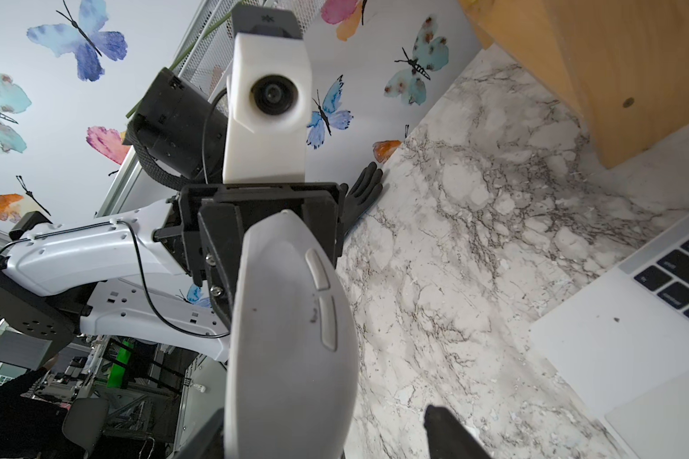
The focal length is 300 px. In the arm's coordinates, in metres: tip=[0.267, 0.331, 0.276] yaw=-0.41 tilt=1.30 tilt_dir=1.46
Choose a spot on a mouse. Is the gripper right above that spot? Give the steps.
Mouse: at (291, 361)
Going straight down, the gripper lands at: (338, 430)
Offset right in the image ≈ 0.010 m, after correcting for the viewing angle (in raw pixels, the point is left of the landing spot)
Offset up in the image ≈ 0.010 m
Image right, in the arm's axes = (cos(yaw), sin(yaw)) = (cos(-0.41), sin(-0.41)) = (0.917, -0.399)
Image up, in the arm's axes = (-sin(yaw), cos(yaw)) = (0.399, 0.917)
Move = offset right * image right + offset up * image up = 0.010 * (0.917, -0.399) + 0.010 * (0.399, 0.917) = (0.013, 0.005) m
Target = tip + move = (0.267, 0.331) + (0.013, 0.005) = (0.280, 0.336) m
Distance to move = sqrt(0.013^2 + 0.005^2) = 0.014 m
Lined up (within 0.02 m)? 0.014 < 0.02, so yes
